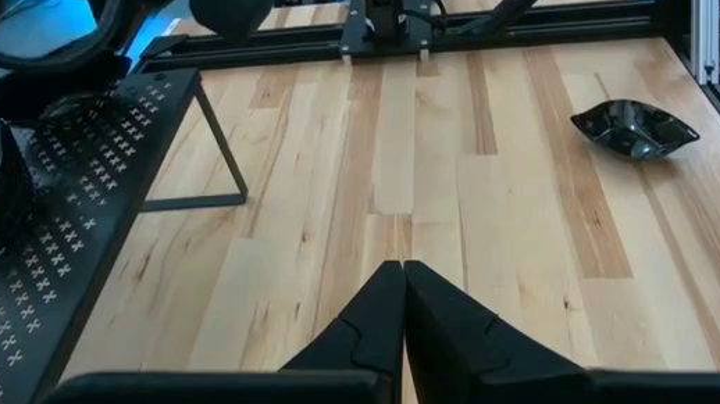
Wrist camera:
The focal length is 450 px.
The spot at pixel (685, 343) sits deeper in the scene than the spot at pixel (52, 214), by five centimetres.
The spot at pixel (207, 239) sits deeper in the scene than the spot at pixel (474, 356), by thirty-eight centimetres.
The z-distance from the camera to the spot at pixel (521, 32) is sixty centimetres.
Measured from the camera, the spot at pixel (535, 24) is sixty-two centimetres away.
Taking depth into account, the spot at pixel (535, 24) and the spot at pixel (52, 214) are sixty-one centimetres apart.
